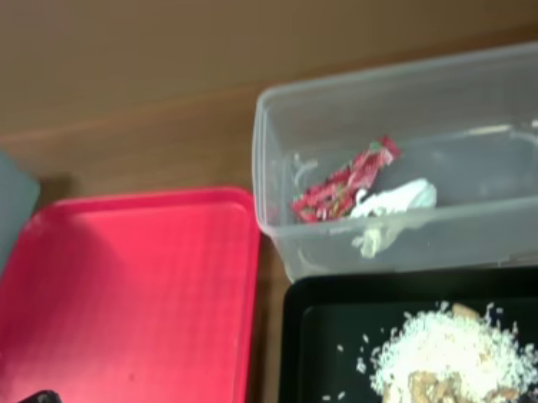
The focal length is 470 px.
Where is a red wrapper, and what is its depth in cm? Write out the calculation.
Location: (325, 203)
Edge pixels: (302, 219), (399, 151)
Size in pixels = sqrt((399 - 302)^2 + (219 - 151)^2) = 118 px
Physical size ≈ 13.4 cm
Depth = focal length * physical size / size in pixels = 470 * 13.4 / 118 = 53.4 cm
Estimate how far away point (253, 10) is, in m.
0.572
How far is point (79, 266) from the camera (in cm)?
52.4
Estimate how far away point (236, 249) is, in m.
0.498
